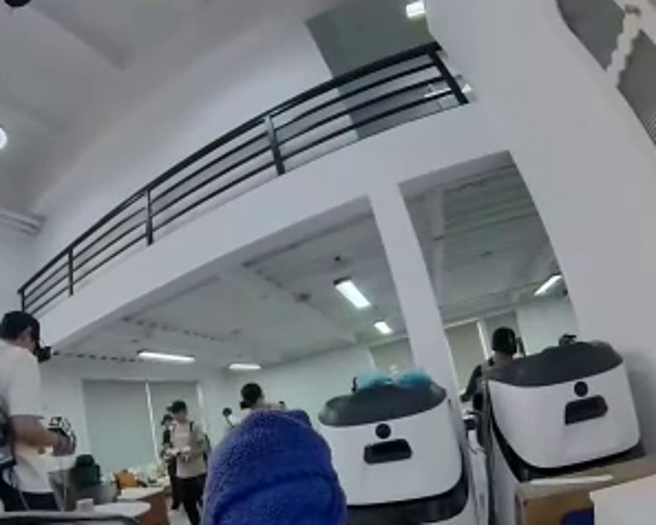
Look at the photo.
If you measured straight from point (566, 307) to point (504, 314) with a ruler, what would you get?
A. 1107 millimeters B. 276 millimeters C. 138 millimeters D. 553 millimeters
A.
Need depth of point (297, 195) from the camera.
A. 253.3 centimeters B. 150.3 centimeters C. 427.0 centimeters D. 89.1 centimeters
A.
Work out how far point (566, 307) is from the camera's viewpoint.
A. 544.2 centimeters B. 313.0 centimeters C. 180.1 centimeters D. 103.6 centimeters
A.
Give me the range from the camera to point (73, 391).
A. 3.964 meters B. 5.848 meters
A.
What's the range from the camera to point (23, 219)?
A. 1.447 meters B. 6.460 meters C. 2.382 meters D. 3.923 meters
D.
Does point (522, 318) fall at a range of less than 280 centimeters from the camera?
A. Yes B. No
B.
